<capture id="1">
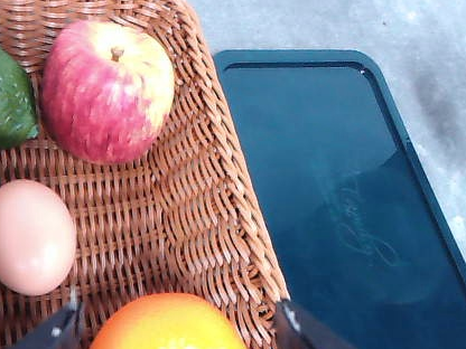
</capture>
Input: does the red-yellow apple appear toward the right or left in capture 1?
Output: left
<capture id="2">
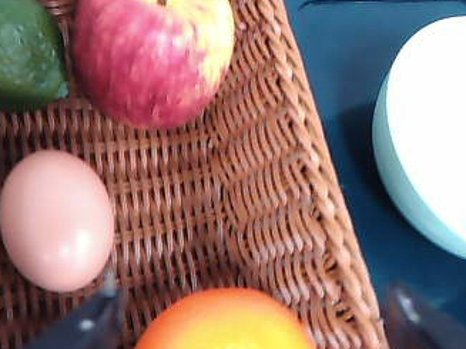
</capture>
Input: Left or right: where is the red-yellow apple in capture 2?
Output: left
